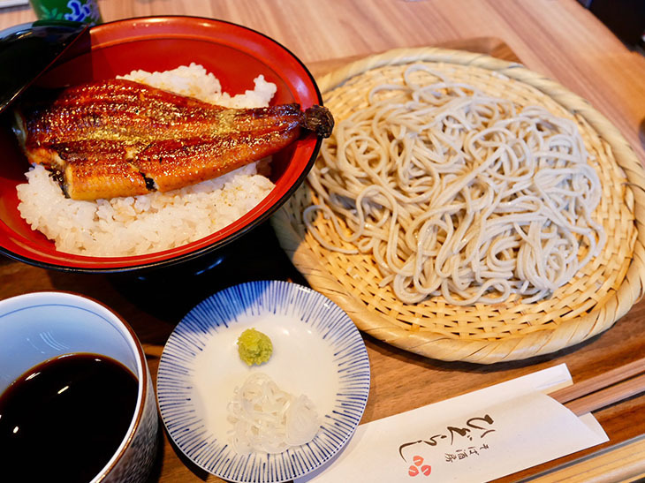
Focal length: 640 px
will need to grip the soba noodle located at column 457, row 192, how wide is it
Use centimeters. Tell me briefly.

Around 16.1 cm, I'd say.

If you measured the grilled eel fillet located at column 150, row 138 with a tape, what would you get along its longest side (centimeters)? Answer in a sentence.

It's 14.5 cm long.

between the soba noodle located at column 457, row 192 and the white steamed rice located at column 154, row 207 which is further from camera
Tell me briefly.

Farther: the soba noodle

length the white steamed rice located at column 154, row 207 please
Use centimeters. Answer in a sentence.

That's around 12.4 cm.

